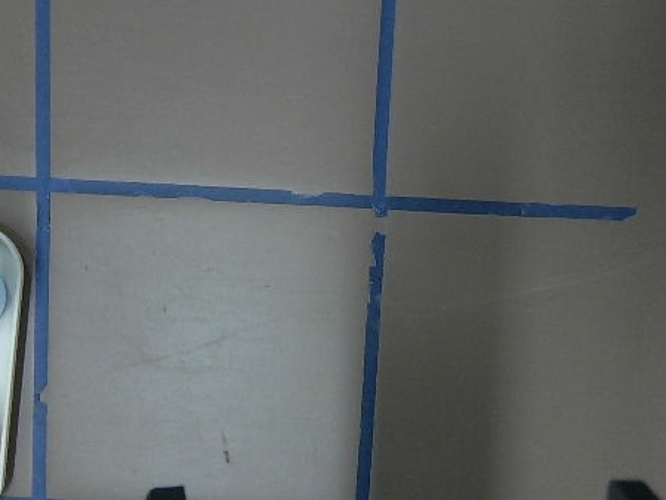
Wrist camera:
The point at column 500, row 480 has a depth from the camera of 51.2 cm.
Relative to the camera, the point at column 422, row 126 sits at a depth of 48.6 cm.
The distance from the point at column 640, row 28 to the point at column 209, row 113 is 30.8 cm.
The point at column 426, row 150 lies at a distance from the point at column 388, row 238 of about 6.9 cm.
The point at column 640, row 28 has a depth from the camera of 47.9 cm.
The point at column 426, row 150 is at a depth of 48.7 cm.
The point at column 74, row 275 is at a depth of 49.6 cm.
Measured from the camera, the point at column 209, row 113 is 48.5 cm away.
